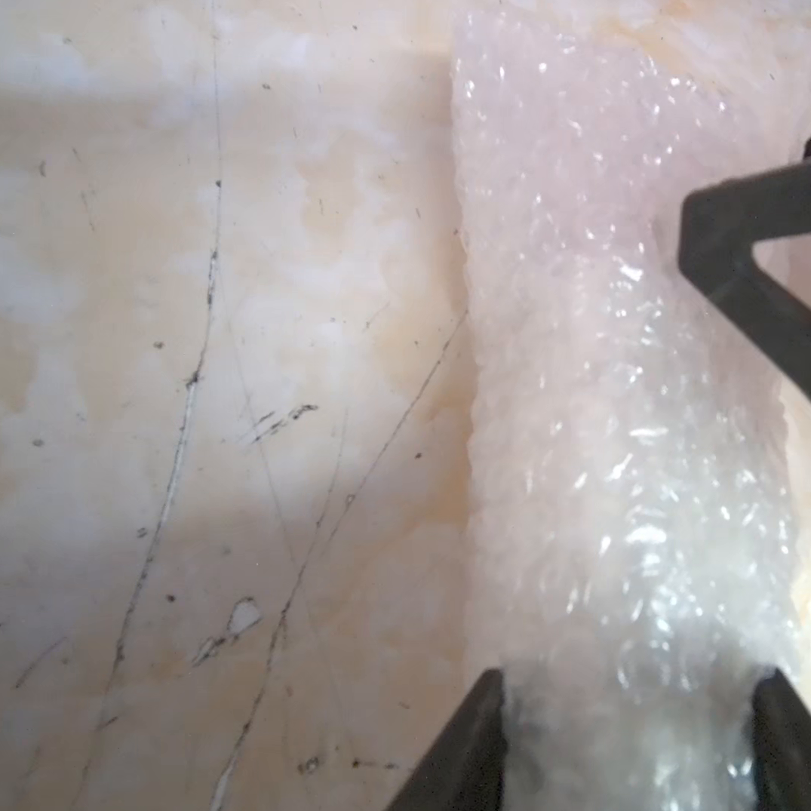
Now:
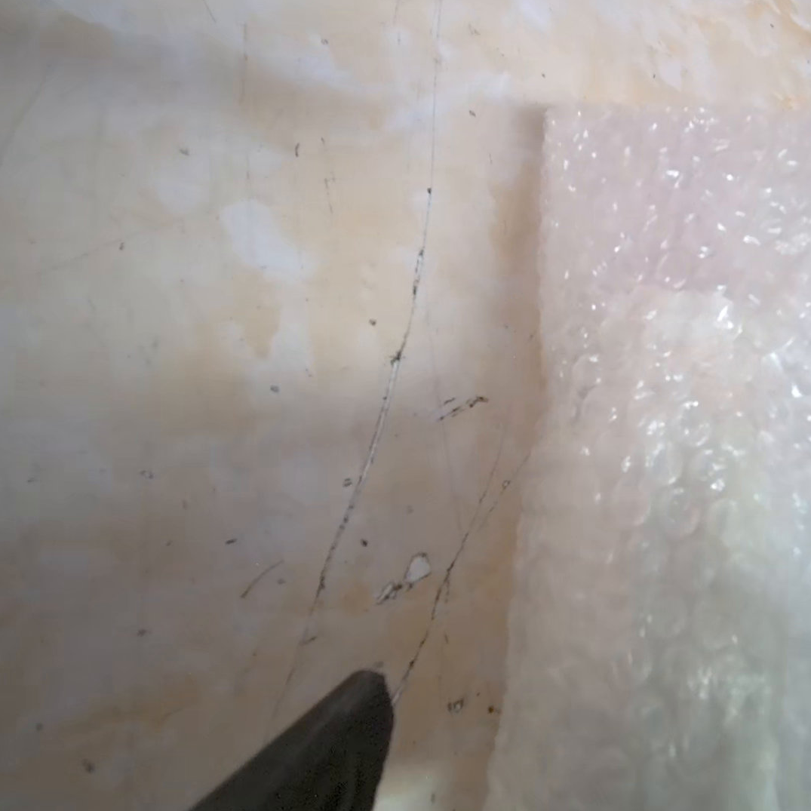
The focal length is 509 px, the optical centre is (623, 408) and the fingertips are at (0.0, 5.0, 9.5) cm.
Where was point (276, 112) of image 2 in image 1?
[11, 131]
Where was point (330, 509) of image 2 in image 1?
[122, 567]
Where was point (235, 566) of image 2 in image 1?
[3, 653]
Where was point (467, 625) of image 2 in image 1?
[315, 670]
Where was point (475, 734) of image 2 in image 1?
[338, 794]
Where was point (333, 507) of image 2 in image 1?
[125, 564]
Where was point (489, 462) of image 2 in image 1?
[326, 478]
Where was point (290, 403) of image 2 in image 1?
[59, 456]
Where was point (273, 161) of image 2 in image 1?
[12, 187]
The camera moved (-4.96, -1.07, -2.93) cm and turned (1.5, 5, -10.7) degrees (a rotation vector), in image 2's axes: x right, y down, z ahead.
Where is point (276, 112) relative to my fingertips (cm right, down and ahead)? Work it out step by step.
In image 1: (11, 131)
Lens distortion: small
With the camera's turn undone = (11, 131) rotated by (-1.5, -5, 10.7) degrees = (-27, -5)
Disparity in x = -27 - 276 = -303 px
Pixels from centre = -27 - 623 = -650 px
Depth = (focal length * move right - pixels from centre * move ahead) / disparity = (509 * (-4.96) - (-650) * (-2.93)) / (-303) = (-2524.64 - 1904.5) / (-303) = -4429.14 / (-303) = 14.6 cm
Right of the camera: about -10.0 cm
Down from the camera: about -8.0 cm
From the fingertips = (right, down, depth) - fingertips = (-10.0, -8.0, 14.6) - (0.0, 5.0, 9.5) = (-10.0, -13.0, 5.1) cm
Between the fingers? no
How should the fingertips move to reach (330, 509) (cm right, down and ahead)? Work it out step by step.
In image 1: (122, 567)
Lens distortion: small
With the camera's turn undone = (122, 567) rotated by (-1.5, -5, 10.7) degrees = (-3, 488)
Disparity in x = -3 - 330 = -333 px
Pixels from centre = -3 - 623 = -626 px
Depth = (focal length * move right - pixels from centre * move ahead) / disparity = (509 * (-4.96) - (-626) * (-2.93)) / (-333) = (-2524.64 - 1834.18) / (-333) = -4358.82 / (-333) = 13.1 cm
Right of the camera: about -7.6 cm
Down from the camera: about 2.4 cm
From the fingertips = (right, down, depth) - fingertips = (-7.6, 2.4, 13.1) - (0.0, 5.0, 9.5) = (-7.6, -2.6, 3.6) cm
Between the fingers? no
